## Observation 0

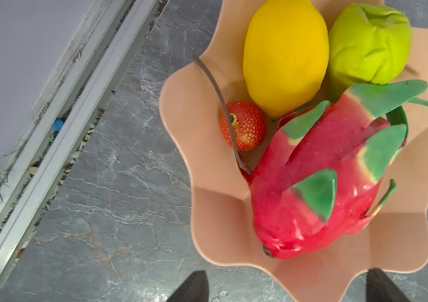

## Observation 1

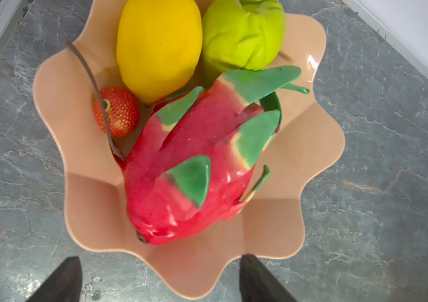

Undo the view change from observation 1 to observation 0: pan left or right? right
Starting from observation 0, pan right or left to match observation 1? right
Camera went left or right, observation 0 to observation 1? right
